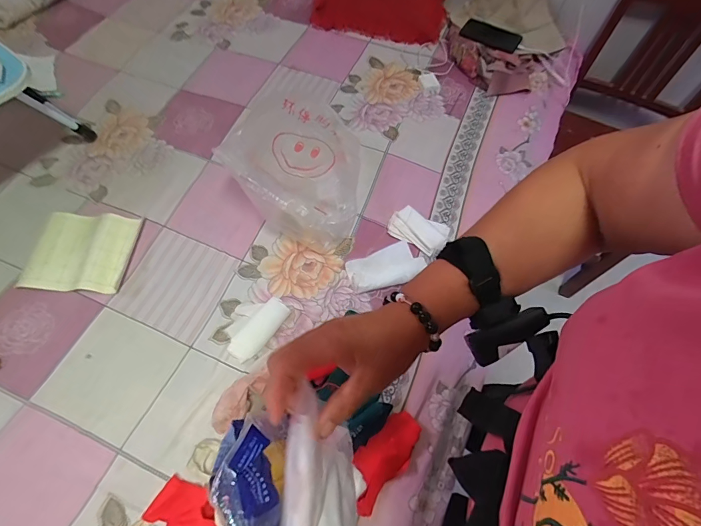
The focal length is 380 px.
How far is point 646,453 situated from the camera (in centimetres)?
18.3

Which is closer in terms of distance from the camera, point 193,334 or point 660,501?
point 660,501

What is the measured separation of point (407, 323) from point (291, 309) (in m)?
0.481

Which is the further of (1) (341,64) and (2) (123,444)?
(1) (341,64)

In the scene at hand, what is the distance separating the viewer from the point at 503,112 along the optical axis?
39.29 inches

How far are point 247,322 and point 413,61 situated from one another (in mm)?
938

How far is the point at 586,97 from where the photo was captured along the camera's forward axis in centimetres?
115.3

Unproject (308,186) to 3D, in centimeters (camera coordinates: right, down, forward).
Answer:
(-8.8, -16.0, 80.1)

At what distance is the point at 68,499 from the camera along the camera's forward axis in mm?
608

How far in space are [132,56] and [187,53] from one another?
159 millimetres

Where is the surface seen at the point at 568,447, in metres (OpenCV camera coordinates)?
(0.124, 0.105, 0.217)

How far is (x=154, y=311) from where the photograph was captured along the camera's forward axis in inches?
29.84

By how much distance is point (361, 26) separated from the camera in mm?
1249

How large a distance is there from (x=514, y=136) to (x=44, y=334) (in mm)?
1130

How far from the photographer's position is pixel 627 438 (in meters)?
0.193

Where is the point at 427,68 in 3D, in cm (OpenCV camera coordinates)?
(23.0, -57.9, 113.4)

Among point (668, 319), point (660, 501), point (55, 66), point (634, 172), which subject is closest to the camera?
point (660, 501)

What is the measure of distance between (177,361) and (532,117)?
3.432 feet

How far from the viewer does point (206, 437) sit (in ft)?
2.157

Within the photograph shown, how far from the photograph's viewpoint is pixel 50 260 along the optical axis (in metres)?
0.793

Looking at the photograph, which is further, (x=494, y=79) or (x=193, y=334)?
(x=494, y=79)

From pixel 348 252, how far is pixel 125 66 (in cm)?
88.9

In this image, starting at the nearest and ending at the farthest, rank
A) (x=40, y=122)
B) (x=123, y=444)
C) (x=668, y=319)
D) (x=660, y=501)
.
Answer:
(x=660, y=501) < (x=668, y=319) < (x=123, y=444) < (x=40, y=122)
